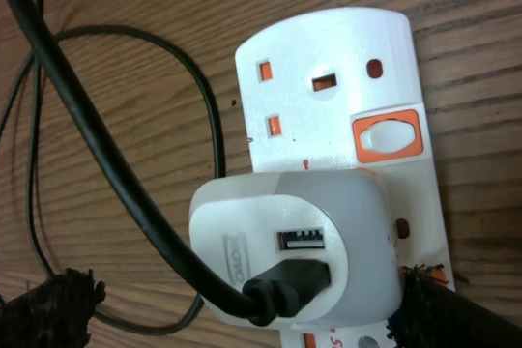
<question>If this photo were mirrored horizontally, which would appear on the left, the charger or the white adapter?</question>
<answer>the white adapter</answer>
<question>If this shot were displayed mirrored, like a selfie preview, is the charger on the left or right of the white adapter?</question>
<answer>right</answer>
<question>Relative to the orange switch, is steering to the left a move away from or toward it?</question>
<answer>away from</answer>
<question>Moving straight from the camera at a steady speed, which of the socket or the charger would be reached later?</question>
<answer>the socket</answer>
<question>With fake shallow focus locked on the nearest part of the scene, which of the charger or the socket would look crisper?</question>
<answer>the charger</answer>
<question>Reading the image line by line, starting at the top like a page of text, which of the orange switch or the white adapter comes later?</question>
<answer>the white adapter</answer>
